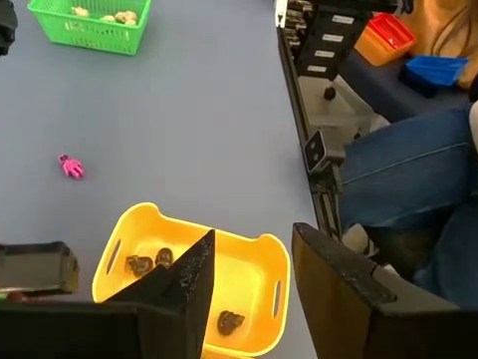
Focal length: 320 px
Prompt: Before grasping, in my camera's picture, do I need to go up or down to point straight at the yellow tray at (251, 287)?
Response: Down, in its own frame.

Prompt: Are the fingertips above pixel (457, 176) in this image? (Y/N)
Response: N.

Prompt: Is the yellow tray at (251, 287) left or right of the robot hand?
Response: For the yellow tray at (251, 287), it's right.

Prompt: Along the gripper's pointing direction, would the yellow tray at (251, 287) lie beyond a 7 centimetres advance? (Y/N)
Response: Y

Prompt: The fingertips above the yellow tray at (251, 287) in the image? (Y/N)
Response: Y.

